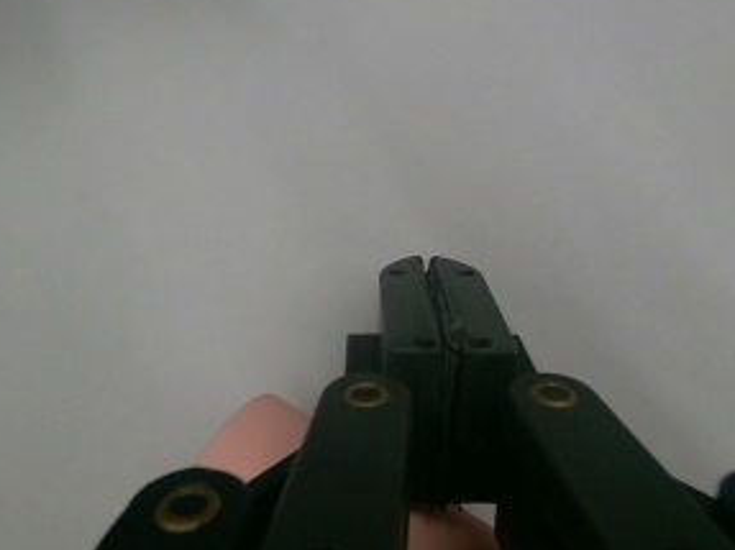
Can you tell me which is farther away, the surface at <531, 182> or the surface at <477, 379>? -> The surface at <531, 182> is more distant.
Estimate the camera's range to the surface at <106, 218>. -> 5.0in or so.
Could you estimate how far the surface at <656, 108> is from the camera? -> I'd estimate 5.4in.
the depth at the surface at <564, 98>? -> 5.5in, roughly.
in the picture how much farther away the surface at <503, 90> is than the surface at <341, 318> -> I'd say 1.0in.
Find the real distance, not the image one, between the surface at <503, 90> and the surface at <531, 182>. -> It's about 1.1in.
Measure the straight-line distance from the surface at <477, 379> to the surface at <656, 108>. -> Around 4.0in, point to point.
